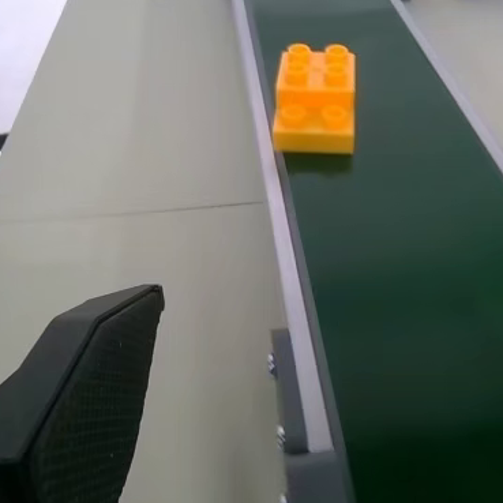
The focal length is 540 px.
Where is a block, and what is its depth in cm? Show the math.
Pixel: (315, 92)
Opposite edges: (276, 98), (354, 99)
Apparent span = sqrt((354 - 276)**2 + (99 - 98)**2) = 78 px
Real span ~ 3.0 cm
Depth = focal length * real span / apparent span = 540 * 3.0 / 78 = 20.8 cm
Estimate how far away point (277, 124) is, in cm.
20.3
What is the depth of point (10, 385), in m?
0.065
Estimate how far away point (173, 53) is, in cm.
43.0
